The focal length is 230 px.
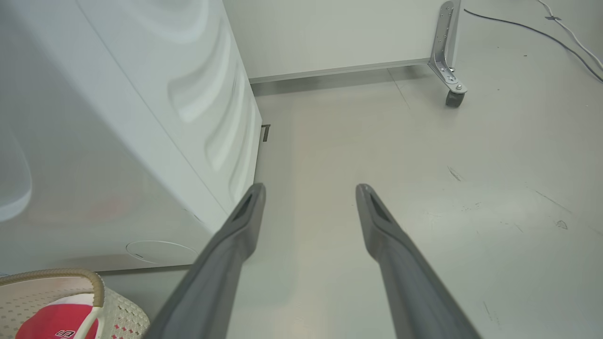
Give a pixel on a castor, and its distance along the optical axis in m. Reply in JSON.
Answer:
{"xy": [455, 96], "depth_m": 0.625}

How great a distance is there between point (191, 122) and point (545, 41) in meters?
1.346

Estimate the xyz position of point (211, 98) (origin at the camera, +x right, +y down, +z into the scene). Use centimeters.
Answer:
(-15.3, -15.0, 38.3)

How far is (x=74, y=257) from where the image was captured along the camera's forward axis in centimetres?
37.4

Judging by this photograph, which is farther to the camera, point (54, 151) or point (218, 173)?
point (218, 173)

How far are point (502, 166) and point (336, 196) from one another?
1.230 feet

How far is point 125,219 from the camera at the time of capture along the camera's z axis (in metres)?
0.298

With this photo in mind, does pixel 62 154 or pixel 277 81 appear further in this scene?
pixel 277 81

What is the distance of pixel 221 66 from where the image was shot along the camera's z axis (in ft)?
1.468

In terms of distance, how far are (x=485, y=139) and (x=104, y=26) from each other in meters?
0.727

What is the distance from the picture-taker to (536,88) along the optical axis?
2.172ft

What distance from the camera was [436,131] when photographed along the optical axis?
60.7cm

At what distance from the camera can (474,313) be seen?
0.334 m

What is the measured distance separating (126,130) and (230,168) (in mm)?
228

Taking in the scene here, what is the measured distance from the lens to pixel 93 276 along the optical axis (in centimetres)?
30.0

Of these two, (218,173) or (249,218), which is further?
(218,173)

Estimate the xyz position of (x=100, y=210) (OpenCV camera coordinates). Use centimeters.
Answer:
(-25.4, 2.9, 28.0)

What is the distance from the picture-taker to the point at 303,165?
23.72 inches
